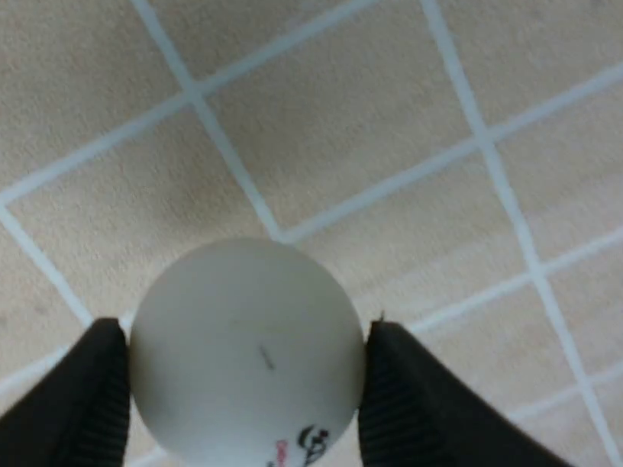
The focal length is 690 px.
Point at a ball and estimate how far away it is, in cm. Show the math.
Position in the image: (246, 332)
Opposite edges: (130, 352), (364, 352)
Apparent size = 364 - 130 = 234 px
Physical size ≈ 3.6 cm
Depth = focal length × physical size / apparent size = 690 × 3.6 / 234 = 10.6 cm
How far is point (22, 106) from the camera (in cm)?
13.5
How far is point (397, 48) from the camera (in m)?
0.136
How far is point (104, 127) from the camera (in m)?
0.138
